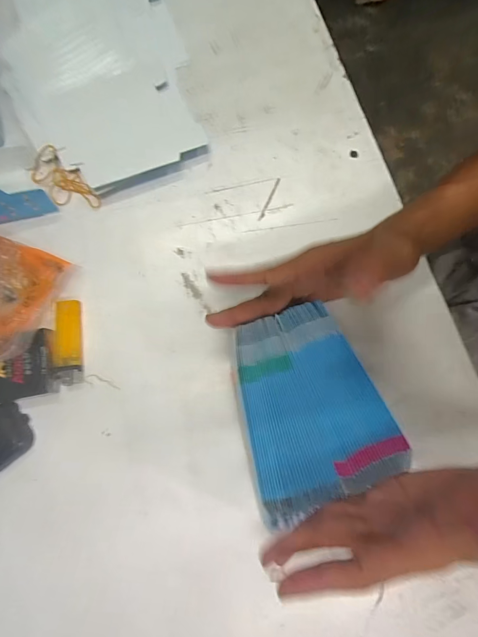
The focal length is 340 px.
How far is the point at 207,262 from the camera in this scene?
34.4cm

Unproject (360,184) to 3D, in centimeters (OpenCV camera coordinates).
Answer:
(12.8, -14.1, 35.4)

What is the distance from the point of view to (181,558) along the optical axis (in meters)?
0.295

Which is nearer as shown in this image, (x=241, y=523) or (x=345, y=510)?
(x=345, y=510)

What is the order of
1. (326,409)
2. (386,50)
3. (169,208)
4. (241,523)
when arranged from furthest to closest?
(386,50) → (169,208) → (241,523) → (326,409)

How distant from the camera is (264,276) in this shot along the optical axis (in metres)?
0.266

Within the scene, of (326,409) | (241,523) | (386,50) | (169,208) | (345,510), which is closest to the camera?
(345,510)

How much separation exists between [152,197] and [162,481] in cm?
28.3

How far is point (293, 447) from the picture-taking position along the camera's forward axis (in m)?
0.255

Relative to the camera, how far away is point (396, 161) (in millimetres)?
1045

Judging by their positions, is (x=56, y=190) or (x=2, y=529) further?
(x=56, y=190)

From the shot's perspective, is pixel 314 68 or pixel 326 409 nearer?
pixel 326 409

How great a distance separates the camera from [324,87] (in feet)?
1.241

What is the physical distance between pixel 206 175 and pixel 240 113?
0.269ft

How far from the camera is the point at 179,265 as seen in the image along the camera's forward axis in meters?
0.345

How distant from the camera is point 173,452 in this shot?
0.308 metres

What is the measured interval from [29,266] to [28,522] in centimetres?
23.7

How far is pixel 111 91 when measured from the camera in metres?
0.368

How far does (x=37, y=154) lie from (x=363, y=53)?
1.330 m

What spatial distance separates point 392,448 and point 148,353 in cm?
22.5

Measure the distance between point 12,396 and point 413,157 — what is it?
1.187 metres

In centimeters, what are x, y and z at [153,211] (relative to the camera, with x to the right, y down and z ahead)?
(-9.0, -11.3, 35.4)

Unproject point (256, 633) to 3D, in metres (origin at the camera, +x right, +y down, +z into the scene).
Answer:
(0.015, 0.262, 0.280)
